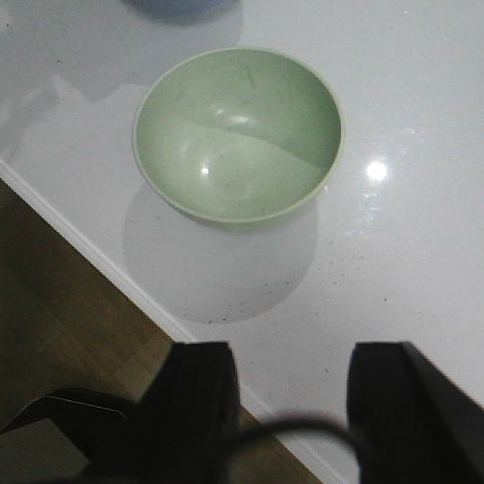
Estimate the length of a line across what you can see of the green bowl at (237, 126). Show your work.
Real size ≈ 12.9 cm
Edge pixels: (133, 135), (340, 135)
Size in pixels = 340 − 133 = 207 px
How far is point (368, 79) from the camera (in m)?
0.42
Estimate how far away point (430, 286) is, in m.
0.35
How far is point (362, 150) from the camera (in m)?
0.40
